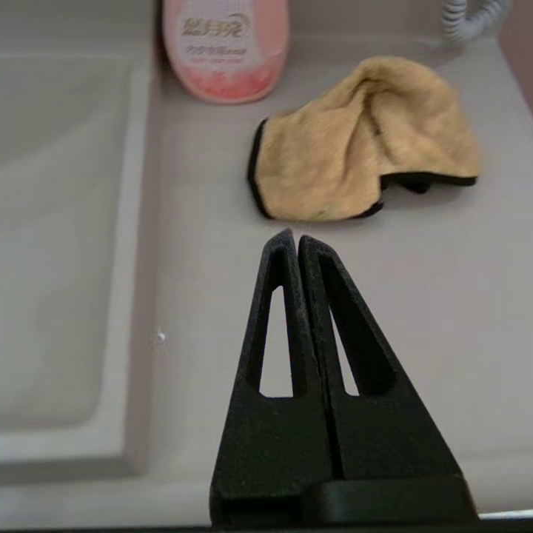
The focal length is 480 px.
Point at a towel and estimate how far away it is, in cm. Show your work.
Pixel: (360, 145)
Edges: (248, 171), (461, 108)
Span in the image = √((461 − 248)² + (171 − 108)²) = 222 px
Real span ≈ 17.4 cm
Distance = focal length × real span / span in the image = 480 × 17.4 / 222 = 37.6 cm
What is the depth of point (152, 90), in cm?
37.7
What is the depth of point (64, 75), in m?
0.39
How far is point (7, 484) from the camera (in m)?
0.26
